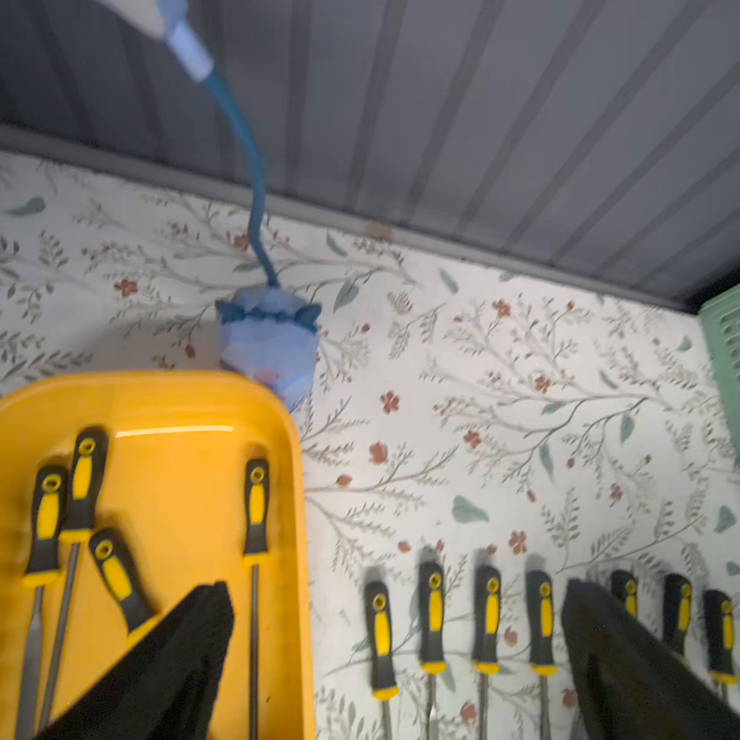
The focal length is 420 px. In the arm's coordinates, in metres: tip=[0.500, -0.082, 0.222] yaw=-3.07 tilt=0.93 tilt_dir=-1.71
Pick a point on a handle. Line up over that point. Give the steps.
Handle: at (377, 602)
Where the gripper would land: (309, 584)
Gap right in the picture ≈ 0.043 m
Gap up in the picture ≈ -0.010 m
Picture right, in the arm's axes = (cos(yaw), sin(yaw)) = (cos(-3.07), sin(-3.07)) = (-0.997, -0.072)
Picture up, in the arm's axes = (-sin(yaw), cos(yaw)) = (0.072, -0.997)
Move = gap right · picture right + gap up · picture up = 0.043 · (-0.997, -0.072) + (-0.010) · (0.072, -0.997) = (-0.044, 0.007) m
New position = tip + move = (0.500, -0.082) + (-0.044, 0.007) = (0.456, -0.075) m
Distance to move = √((-0.044)² + 0.007²) = 0.045 m
Lined up to begin with (within 0.02 m)? 0.045 ≥ 0.02, so no
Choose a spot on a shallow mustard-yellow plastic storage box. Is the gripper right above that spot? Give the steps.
Shallow mustard-yellow plastic storage box: at (188, 425)
Where the gripper would land: (309, 584)
Gap right in the picture ≈ -0.089 m
Gap up in the picture ≈ 0.093 m
Picture right, in the arm's axes = (cos(yaw), sin(yaw)) = (cos(-3.07), sin(-3.07)) = (-0.997, -0.072)
Picture up, in the arm's axes = (-sin(yaw), cos(yaw)) = (0.072, -0.997)
Move = gap right · picture right + gap up · picture up = -0.089 · (-0.997, -0.072) + 0.093 · (0.072, -0.997) = (0.095, -0.086) m
New position = tip + move = (0.500, -0.082) + (0.095, -0.086) = (0.595, -0.168) m
Distance to move = √(0.095² + (-0.086)²) = 0.128 m
Lined up (within 0.02 m)? 0.128 ≥ 0.02, so no
